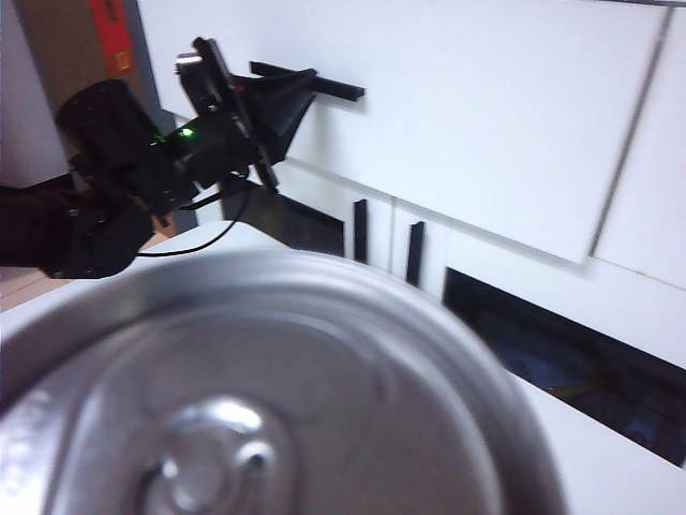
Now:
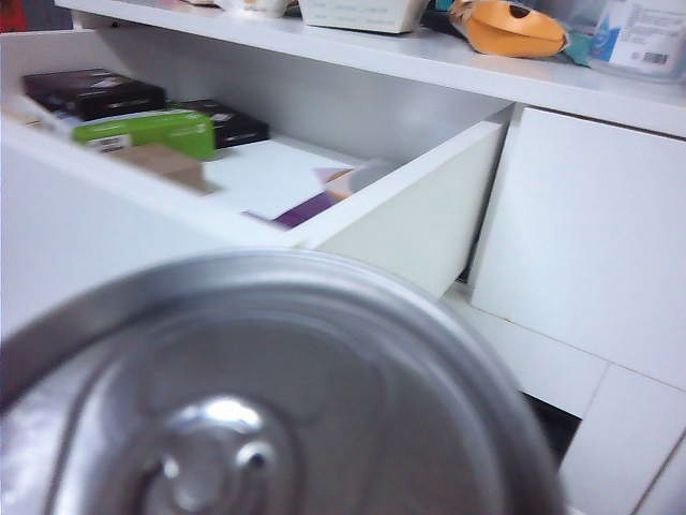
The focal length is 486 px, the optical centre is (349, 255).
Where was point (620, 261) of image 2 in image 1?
out of view
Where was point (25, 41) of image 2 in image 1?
out of view
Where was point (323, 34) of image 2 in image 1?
out of view
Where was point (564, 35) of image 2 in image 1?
out of view
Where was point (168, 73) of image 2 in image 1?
hidden
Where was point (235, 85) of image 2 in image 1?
hidden
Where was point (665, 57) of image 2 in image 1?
out of view
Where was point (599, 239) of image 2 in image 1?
out of view
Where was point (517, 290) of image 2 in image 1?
[660, 240]
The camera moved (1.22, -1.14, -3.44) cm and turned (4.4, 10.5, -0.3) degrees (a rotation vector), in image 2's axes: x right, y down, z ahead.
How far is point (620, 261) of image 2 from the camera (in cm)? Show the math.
In image 1: out of view, so can't triangulate
Estimated depth ≈ 38.4 cm
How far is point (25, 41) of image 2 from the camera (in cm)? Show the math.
In image 1: out of view, so can't triangulate
Estimated depth ≈ 56.6 cm
